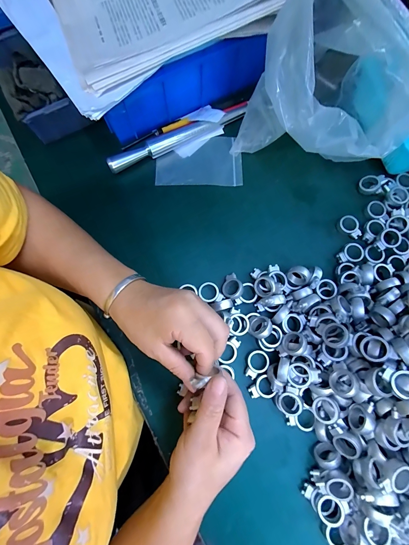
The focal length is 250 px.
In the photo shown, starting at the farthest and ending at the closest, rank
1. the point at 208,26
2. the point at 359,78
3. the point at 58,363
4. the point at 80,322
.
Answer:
1. the point at 359,78
2. the point at 208,26
3. the point at 80,322
4. the point at 58,363

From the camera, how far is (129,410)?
27.6 cm

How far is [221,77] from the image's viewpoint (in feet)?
1.142

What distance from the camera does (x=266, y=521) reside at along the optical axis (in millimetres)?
277

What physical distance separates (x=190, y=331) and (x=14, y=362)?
0.402 ft

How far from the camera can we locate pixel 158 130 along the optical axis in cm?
37.5

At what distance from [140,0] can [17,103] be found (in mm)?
197

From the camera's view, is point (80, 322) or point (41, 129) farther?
point (41, 129)

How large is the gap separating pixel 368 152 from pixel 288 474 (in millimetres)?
381

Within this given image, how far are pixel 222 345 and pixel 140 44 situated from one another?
33.2 cm

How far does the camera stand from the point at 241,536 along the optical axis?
0.273m

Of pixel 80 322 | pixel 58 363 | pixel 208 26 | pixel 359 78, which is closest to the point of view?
pixel 58 363

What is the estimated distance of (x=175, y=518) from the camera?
206mm

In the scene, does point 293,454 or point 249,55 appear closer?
point 293,454

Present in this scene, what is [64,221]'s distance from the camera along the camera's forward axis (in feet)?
0.902

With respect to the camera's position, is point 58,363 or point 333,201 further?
point 333,201

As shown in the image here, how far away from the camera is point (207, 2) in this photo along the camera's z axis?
273mm

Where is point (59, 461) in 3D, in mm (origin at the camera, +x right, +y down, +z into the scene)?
(-103, 135, 180)

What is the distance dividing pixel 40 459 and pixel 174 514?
0.389 feet

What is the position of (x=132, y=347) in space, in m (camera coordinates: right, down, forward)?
(-0.090, 0.093, 0.314)

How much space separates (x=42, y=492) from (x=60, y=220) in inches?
9.12

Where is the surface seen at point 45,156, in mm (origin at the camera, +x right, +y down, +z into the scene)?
(-239, -175, 381)

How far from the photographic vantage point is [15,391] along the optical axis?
0.165m
